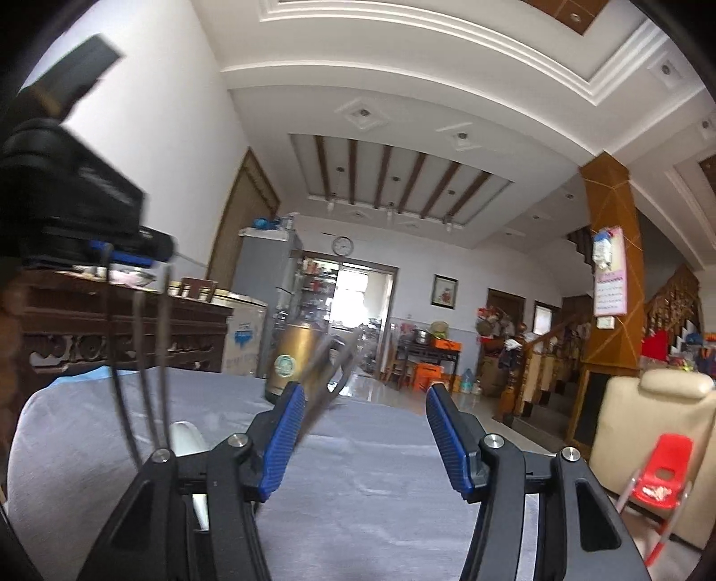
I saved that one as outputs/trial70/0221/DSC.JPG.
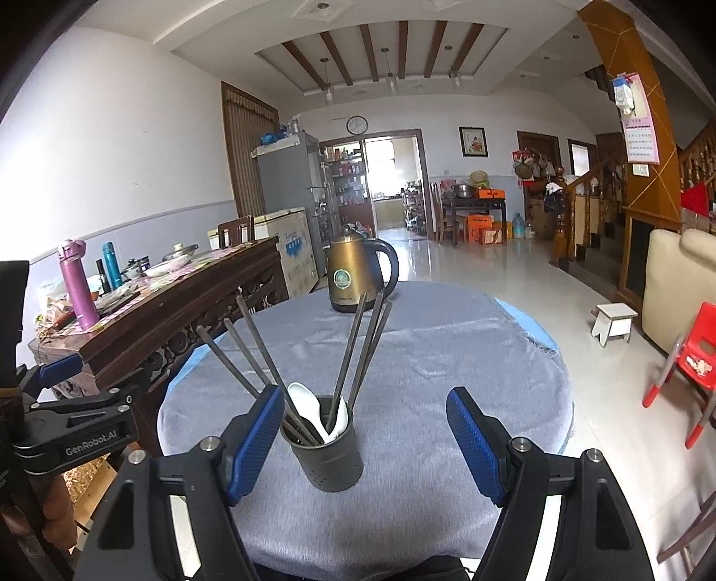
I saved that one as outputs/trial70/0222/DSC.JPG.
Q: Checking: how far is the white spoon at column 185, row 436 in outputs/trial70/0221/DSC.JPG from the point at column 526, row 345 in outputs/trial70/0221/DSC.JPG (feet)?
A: about 11.1 feet
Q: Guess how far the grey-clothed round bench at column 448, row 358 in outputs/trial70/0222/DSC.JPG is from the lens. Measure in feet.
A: about 1.7 feet
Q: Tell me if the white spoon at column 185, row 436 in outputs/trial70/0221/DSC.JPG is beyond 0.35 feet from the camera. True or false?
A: true
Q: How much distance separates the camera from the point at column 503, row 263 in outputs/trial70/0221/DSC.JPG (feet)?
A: about 16.5 feet
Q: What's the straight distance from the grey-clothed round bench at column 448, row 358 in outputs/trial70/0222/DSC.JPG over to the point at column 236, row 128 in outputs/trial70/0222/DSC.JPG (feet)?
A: about 10.7 feet
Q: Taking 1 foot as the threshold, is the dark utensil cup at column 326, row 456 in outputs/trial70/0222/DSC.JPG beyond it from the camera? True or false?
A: false
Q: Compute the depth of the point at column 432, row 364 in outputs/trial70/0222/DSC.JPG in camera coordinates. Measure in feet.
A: about 1.7 feet
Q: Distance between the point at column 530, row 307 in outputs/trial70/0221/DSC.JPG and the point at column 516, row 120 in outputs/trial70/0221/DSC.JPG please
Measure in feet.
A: about 14.2 feet
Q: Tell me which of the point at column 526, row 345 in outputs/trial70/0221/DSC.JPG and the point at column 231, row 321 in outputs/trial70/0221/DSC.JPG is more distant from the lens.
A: the point at column 526, row 345 in outputs/trial70/0221/DSC.JPG
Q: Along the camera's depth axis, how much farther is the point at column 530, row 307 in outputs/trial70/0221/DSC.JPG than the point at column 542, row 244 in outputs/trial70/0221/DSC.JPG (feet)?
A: about 2.4 feet
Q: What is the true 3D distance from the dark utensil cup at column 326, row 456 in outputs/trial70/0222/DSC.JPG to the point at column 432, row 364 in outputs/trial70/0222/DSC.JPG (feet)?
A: about 1.0 feet
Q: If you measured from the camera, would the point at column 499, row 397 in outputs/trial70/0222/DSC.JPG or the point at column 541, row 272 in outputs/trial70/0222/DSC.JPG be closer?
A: the point at column 499, row 397 in outputs/trial70/0222/DSC.JPG
